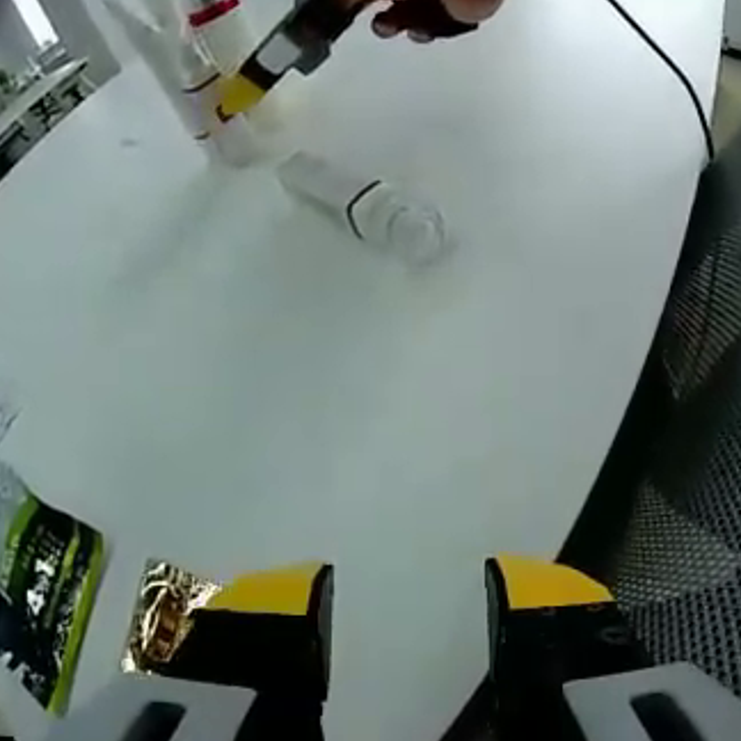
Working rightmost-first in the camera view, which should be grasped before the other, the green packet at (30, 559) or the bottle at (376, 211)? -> The bottle.
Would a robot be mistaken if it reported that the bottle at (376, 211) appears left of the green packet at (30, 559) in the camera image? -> Yes.
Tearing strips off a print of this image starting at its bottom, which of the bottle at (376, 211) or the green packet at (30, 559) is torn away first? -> The green packet.
